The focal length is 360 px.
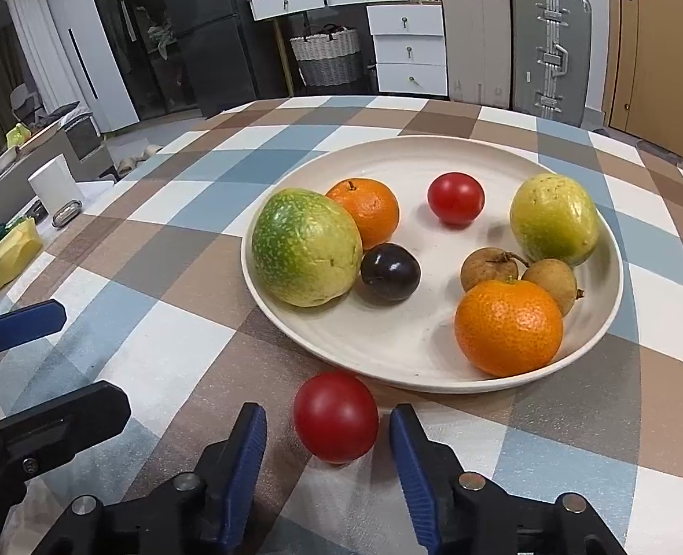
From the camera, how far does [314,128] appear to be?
14.17 inches

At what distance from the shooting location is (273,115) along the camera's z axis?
0.428m

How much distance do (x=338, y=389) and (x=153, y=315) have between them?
0.135 meters

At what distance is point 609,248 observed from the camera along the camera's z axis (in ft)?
0.471

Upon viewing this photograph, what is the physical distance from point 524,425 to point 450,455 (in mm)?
51

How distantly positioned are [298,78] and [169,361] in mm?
2357

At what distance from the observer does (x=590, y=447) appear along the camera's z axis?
0.101 meters

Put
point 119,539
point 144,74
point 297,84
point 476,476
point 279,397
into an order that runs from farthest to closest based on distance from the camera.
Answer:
point 144,74
point 297,84
point 279,397
point 476,476
point 119,539

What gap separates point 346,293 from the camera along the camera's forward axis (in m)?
0.171

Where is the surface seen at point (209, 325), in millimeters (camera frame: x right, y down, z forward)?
(-69, 24, 175)

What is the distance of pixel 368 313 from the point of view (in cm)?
16.0

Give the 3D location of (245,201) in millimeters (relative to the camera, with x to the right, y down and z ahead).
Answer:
(-73, -60, 263)

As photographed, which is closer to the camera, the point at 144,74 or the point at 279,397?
the point at 279,397

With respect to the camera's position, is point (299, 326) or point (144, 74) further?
point (144, 74)

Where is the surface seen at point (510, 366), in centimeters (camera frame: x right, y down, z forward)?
(5.7, 2.8, 10.7)

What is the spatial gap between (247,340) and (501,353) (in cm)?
11.3

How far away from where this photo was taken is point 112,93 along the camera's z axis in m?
2.520

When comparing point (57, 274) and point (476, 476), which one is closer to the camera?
point (476, 476)

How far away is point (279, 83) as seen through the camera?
6.884ft

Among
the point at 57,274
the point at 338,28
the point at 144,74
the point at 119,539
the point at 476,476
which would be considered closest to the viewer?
the point at 119,539

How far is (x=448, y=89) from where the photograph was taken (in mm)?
1581

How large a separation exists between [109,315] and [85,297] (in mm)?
46

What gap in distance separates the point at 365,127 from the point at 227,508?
35.0 cm
